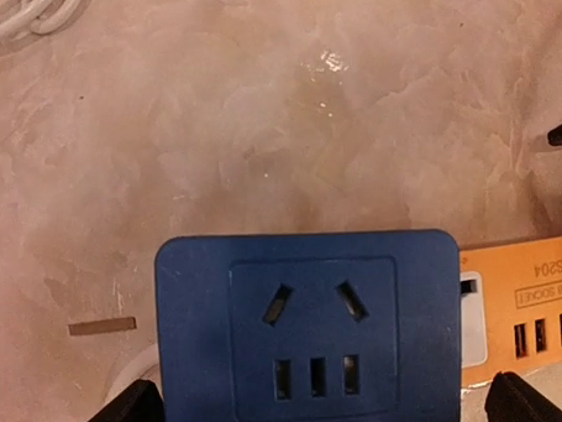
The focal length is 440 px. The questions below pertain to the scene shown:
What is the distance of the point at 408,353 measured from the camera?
3.08 inches

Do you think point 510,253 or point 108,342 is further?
point 108,342

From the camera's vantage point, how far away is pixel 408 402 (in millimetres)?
78

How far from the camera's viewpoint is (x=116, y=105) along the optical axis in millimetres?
176

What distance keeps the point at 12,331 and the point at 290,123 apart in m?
0.15

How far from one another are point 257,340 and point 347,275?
0.80 inches

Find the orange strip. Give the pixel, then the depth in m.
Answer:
[539,296], 0.141 m

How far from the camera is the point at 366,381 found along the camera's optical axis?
0.08 meters

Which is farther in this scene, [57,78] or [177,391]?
[57,78]

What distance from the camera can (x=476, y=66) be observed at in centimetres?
18.5

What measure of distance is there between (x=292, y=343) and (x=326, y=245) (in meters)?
0.02

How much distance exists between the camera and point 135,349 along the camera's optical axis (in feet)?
0.54

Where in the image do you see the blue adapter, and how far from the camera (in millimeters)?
(313, 358), 77 millimeters

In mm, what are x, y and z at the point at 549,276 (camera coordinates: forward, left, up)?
(142, -100, -26)

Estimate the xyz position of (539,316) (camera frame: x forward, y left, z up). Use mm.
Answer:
(140, -95, -41)

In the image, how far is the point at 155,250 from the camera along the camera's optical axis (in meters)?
0.17

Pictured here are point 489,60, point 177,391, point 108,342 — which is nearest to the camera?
point 177,391

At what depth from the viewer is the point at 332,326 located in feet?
0.26
